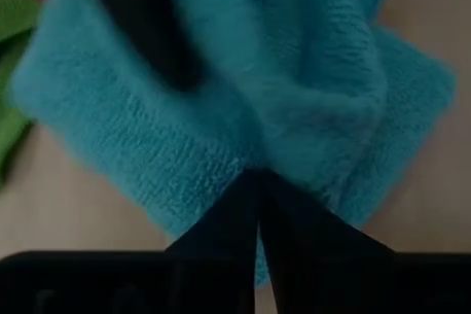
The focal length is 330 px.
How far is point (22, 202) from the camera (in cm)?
15.6
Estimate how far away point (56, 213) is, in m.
0.15
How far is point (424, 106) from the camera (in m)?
0.11
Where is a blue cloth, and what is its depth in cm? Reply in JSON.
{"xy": [322, 98], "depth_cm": 9.9}
